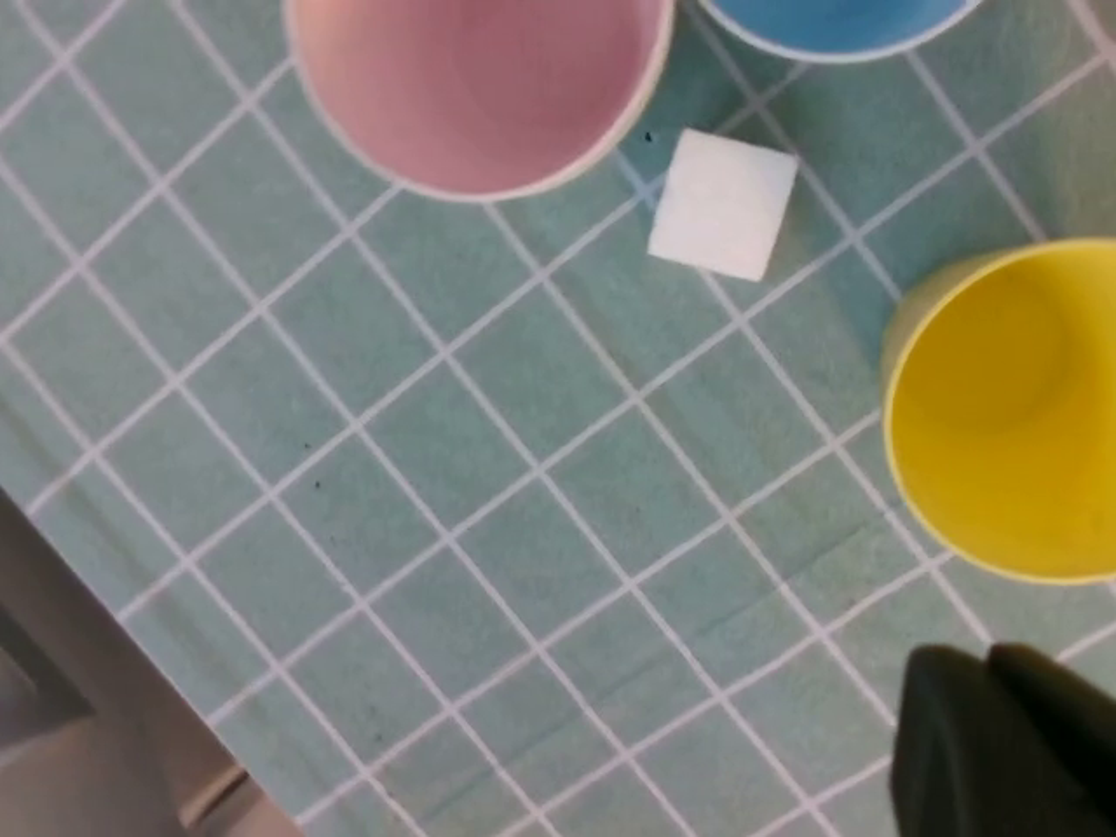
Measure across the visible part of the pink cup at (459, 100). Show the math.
Real span ≈ 6.9 cm
Endpoints: (313, 100), (647, 100)
Span in the image = 647 - 313 = 334 px
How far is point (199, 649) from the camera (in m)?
0.360
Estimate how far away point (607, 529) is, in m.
0.324
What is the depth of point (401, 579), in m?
0.341
